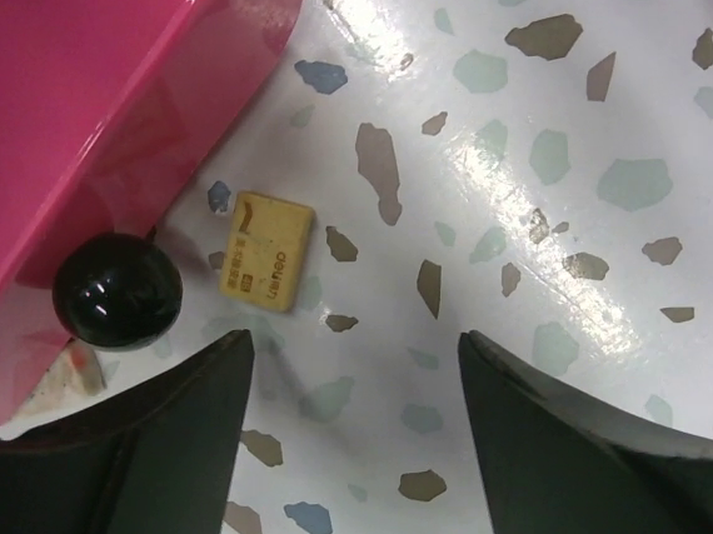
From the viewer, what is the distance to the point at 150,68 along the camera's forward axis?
9.6 centimetres

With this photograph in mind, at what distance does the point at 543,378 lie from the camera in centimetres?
10.3

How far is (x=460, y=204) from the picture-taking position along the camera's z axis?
0.494ft

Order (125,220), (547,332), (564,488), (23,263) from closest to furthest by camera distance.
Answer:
(564,488) → (23,263) → (125,220) → (547,332)

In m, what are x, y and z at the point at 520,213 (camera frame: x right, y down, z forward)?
(0.050, -0.016, 0.149)

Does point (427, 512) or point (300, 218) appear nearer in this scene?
point (300, 218)

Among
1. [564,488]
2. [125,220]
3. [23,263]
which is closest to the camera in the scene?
[564,488]

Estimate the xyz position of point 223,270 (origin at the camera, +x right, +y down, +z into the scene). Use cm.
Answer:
(-4.0, 0.1, 14.8)

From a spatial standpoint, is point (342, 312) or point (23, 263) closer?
point (23, 263)

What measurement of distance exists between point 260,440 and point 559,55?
0.507 feet

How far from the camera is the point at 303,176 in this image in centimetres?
15.4

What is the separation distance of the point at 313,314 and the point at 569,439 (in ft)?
0.334

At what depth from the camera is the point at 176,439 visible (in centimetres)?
8.7

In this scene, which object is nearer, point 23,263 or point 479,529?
point 23,263

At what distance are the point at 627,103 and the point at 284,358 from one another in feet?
0.427

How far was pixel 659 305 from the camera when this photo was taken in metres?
0.149

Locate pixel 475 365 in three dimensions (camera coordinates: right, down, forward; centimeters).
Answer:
(3.0, 2.5, 12.5)

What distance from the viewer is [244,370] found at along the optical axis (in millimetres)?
135

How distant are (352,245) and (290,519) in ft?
0.333

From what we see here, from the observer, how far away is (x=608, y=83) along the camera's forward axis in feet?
0.464

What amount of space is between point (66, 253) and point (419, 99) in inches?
4.10

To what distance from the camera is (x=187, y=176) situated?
0.148 metres

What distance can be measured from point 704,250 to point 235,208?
14.0 centimetres
